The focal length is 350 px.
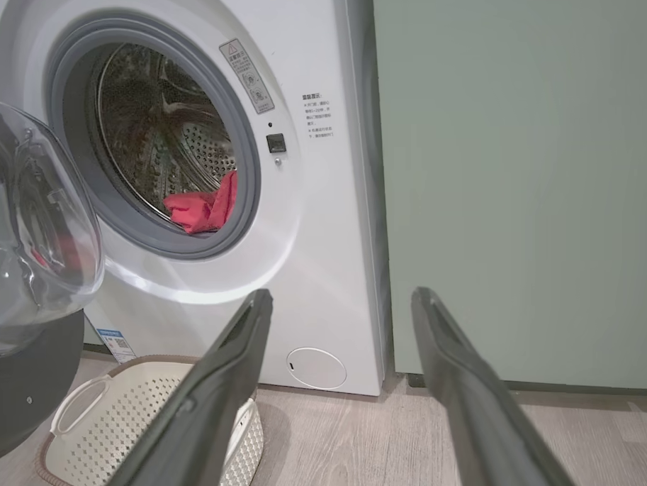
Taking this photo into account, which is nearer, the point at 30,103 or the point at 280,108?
the point at 280,108

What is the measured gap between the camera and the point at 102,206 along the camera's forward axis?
616mm

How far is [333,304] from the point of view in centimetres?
55.7

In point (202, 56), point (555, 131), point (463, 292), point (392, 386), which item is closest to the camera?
point (555, 131)

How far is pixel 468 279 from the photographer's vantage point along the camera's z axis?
489 millimetres

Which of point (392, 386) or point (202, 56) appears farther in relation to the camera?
point (392, 386)

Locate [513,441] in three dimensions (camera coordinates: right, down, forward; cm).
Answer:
(3.3, 3.5, 5.6)

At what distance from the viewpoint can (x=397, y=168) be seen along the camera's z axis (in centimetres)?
44.2

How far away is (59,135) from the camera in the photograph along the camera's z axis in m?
0.56

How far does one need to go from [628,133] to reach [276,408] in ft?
2.34

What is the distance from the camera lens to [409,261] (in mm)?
499

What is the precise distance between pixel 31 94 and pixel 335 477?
0.77 metres

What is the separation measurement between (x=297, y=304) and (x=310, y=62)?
1.155 ft

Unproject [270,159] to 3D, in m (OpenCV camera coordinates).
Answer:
(-0.071, -0.112, 0.489)

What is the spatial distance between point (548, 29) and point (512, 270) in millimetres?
282

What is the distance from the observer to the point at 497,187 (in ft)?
1.38

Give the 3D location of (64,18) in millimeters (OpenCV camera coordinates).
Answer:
(-337, -291, 474)

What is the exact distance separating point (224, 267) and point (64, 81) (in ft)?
1.15

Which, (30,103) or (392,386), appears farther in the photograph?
(392,386)

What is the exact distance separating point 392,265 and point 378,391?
284 millimetres

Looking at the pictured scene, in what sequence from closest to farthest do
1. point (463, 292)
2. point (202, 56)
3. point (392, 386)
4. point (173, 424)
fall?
point (173, 424) → point (202, 56) → point (463, 292) → point (392, 386)

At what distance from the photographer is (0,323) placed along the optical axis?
0.34m

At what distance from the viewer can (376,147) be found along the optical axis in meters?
0.45
